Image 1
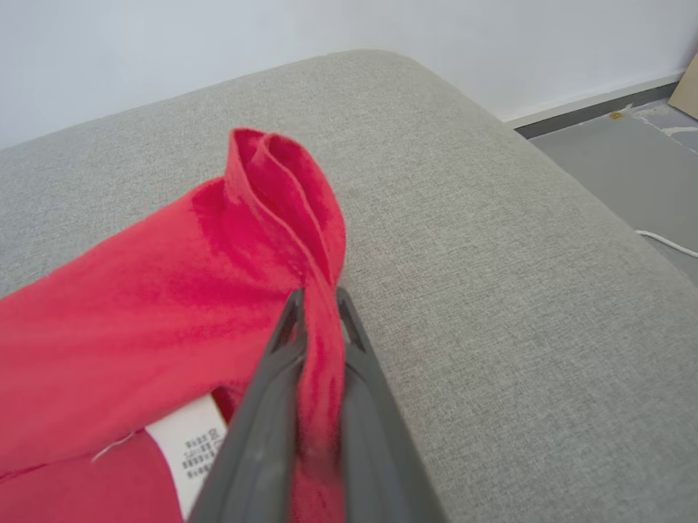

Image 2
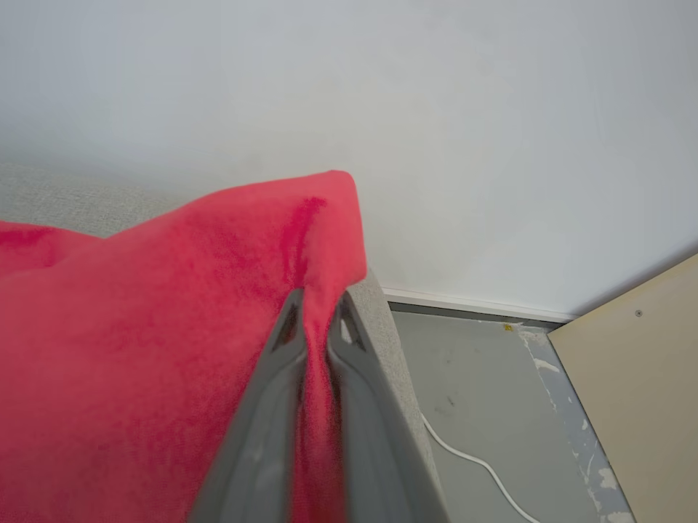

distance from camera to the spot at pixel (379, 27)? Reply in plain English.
About 31.1 centimetres from the camera.
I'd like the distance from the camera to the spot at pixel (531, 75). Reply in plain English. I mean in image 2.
It's 36.1 centimetres away.
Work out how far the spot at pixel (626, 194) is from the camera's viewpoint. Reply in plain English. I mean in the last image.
Looks like 50.0 centimetres.
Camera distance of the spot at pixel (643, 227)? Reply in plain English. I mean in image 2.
The depth is 55.8 centimetres.
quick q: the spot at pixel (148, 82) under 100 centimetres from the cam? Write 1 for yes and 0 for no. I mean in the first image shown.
1
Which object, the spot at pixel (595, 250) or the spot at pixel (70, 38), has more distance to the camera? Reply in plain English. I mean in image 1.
Probably the spot at pixel (70, 38).
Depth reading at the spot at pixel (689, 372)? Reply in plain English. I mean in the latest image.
It's about 58.4 centimetres away.
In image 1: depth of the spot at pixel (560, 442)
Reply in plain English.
Close to 13.1 centimetres.
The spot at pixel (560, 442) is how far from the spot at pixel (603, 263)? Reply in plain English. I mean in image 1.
I'd say 10.1 centimetres.
